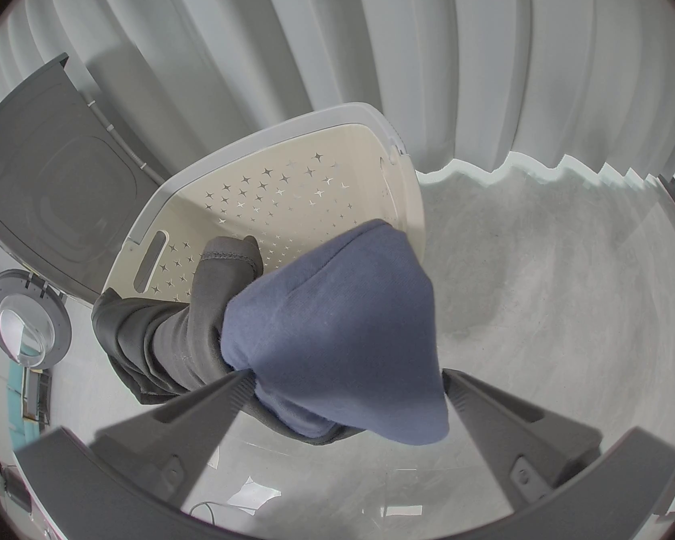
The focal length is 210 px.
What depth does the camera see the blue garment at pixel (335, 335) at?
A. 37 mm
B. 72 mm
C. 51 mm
B
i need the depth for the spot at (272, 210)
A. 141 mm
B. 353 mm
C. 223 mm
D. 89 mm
B
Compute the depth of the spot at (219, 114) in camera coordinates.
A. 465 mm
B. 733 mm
A
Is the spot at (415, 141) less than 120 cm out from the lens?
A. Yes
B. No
A
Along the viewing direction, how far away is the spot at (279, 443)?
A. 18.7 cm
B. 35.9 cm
B
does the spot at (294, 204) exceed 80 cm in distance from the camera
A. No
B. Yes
A
